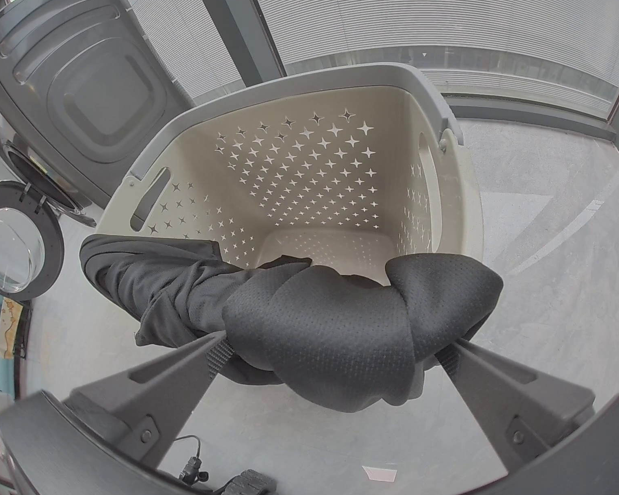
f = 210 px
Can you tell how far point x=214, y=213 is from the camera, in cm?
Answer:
39cm.
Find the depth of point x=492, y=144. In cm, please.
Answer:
46cm.
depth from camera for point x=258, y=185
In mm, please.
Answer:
396mm.
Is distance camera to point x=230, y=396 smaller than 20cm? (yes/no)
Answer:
No.
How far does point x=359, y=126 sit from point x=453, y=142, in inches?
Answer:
7in.
